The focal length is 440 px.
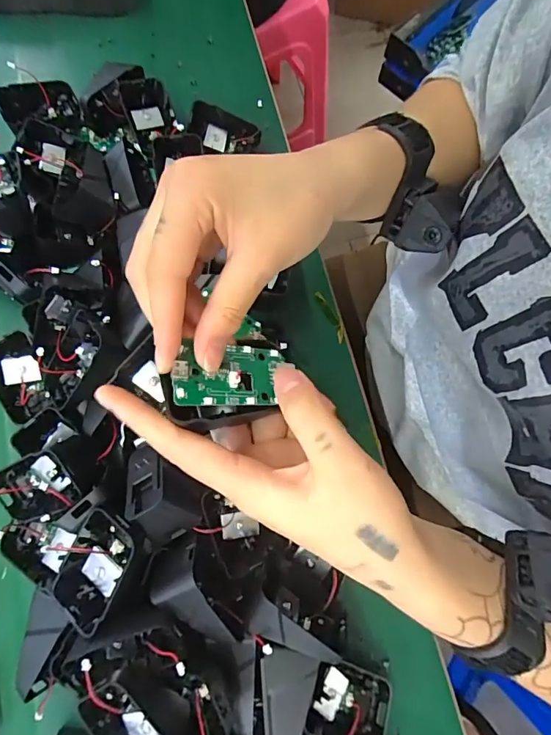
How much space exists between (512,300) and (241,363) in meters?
0.146

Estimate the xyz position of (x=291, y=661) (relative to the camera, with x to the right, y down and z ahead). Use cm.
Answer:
(0.9, 18.9, 29.9)

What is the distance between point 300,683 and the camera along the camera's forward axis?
0.298 metres

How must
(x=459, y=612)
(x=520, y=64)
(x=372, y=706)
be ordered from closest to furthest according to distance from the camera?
1. (x=459, y=612)
2. (x=520, y=64)
3. (x=372, y=706)

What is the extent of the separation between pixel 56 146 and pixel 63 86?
6.9 centimetres

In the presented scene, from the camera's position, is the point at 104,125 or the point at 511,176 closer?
the point at 511,176

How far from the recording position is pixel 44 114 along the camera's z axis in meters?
0.392

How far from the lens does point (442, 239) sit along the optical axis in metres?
0.262

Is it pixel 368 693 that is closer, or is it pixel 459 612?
pixel 459 612

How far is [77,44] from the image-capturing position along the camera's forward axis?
0.430 meters

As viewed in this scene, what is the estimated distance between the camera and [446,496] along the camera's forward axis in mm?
428

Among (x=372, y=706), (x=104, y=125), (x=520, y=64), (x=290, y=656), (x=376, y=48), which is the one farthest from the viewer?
(x=376, y=48)

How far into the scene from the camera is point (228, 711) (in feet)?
0.913

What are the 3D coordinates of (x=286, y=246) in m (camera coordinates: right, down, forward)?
(0.004, -0.057, 0.200)

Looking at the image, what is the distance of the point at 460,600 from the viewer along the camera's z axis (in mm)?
221

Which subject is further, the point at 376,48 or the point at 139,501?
the point at 376,48

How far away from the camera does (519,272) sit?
0.230 m

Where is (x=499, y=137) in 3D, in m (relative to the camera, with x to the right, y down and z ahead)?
(0.147, -0.154, 0.289)

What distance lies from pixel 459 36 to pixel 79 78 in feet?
2.106

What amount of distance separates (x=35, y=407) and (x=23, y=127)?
0.246m

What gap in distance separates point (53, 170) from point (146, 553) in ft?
1.097

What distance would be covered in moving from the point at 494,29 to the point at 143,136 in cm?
28.6

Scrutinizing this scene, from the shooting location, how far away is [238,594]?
32.6 centimetres
